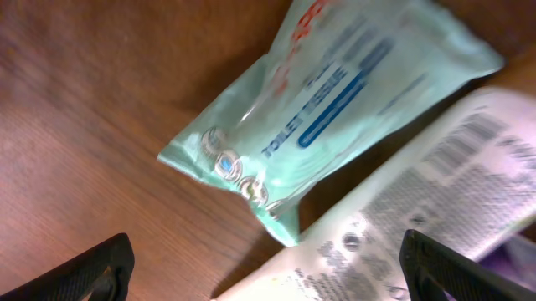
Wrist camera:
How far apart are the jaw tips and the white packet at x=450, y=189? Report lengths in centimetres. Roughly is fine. 7 centimetres
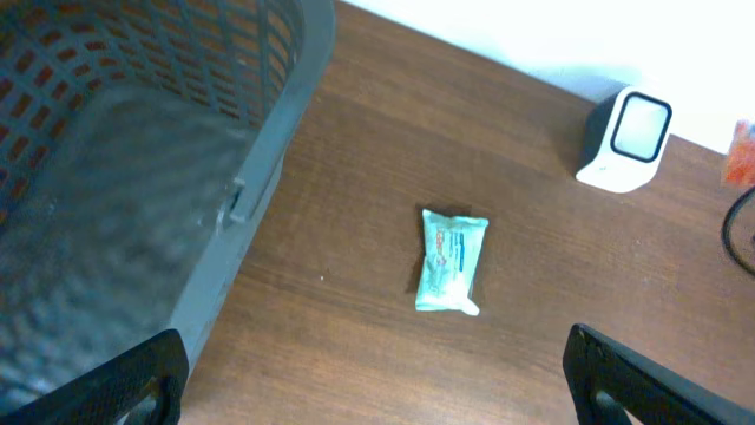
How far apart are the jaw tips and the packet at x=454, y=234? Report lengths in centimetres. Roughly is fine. 41 centimetres
